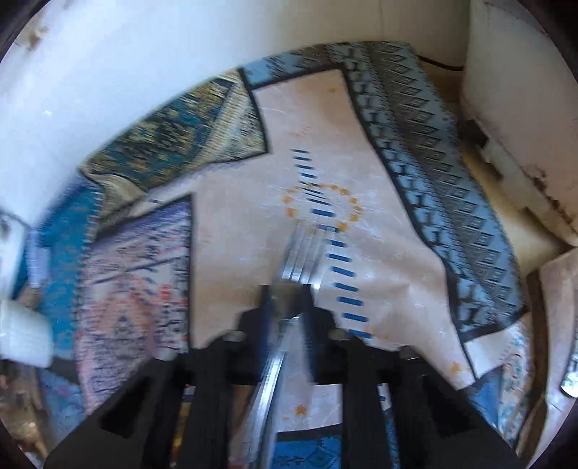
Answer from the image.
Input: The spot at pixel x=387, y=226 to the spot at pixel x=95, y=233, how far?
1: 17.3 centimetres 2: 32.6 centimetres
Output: 2
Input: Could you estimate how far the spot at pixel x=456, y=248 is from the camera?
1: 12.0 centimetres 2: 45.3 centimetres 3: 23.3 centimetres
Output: 1
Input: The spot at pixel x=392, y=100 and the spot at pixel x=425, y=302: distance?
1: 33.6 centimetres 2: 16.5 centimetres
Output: 2
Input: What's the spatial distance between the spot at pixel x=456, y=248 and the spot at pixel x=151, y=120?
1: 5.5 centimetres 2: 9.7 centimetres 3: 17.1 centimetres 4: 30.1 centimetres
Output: 4
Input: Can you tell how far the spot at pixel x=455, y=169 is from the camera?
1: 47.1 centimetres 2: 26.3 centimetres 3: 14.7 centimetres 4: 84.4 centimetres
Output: 3
